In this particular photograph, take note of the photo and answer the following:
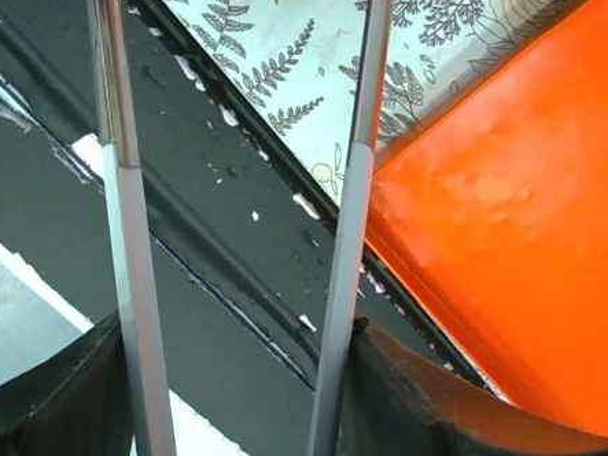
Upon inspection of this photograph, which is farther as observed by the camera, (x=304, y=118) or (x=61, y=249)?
(x=61, y=249)

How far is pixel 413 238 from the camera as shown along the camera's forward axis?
0.830 feet

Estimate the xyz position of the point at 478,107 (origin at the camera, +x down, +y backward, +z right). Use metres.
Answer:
(-0.044, -0.226, 0.063)

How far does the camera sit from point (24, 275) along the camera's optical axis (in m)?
0.26

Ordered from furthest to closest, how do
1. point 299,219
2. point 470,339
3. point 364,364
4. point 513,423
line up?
point 470,339 → point 299,219 → point 364,364 → point 513,423

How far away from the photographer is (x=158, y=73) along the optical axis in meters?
0.22

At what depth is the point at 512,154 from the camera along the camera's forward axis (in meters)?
0.24

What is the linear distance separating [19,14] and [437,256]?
0.19m

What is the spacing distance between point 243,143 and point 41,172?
0.09 m

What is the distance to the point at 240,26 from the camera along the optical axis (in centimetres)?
21.4

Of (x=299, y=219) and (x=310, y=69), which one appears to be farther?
(x=299, y=219)

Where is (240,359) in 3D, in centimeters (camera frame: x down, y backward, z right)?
(6.3, -28.3, -3.1)

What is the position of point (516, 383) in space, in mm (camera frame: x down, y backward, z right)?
(74, -289, 99)

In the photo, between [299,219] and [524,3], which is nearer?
[524,3]

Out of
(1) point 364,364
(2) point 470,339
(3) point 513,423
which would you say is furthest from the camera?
(2) point 470,339

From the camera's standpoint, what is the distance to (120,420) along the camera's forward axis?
11.5cm

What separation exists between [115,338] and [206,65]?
0.14m

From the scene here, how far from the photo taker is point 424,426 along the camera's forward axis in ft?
0.25

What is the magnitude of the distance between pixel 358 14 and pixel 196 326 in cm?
15.2

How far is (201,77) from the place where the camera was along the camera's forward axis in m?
0.22

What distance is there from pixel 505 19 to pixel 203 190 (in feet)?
0.42

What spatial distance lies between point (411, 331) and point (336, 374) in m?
0.16

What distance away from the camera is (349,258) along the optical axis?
4.85 inches
